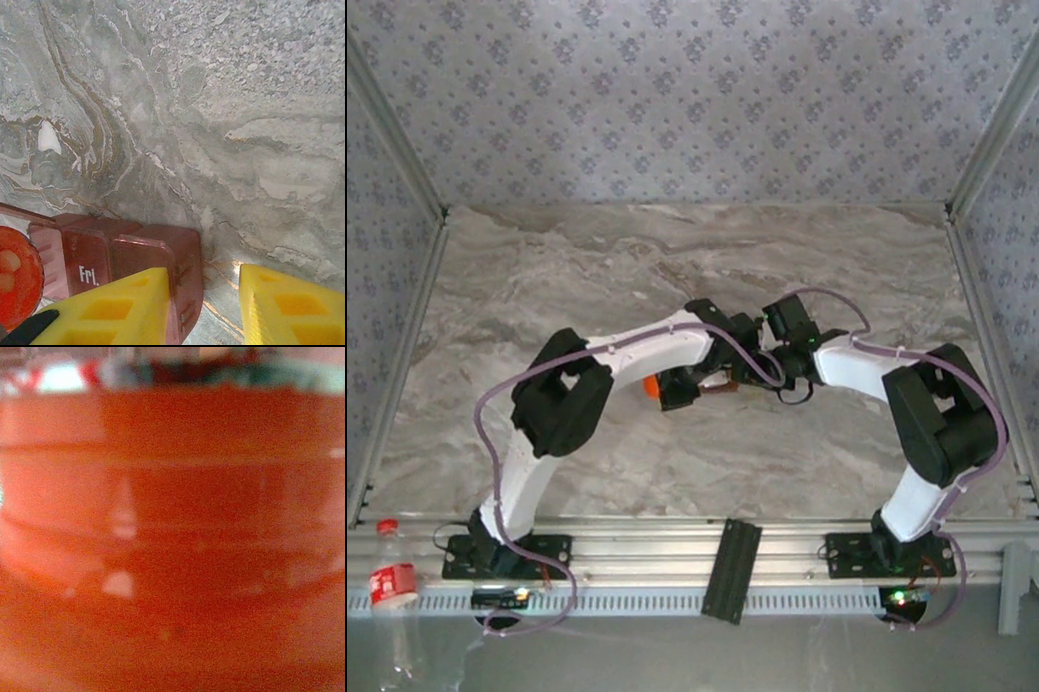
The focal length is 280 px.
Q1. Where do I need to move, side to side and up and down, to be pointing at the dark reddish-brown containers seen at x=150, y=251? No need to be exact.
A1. Left: 19 millimetres and up: 4 millimetres.

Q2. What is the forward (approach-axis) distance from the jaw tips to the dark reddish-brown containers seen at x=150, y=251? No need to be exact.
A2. About 9 millimetres.

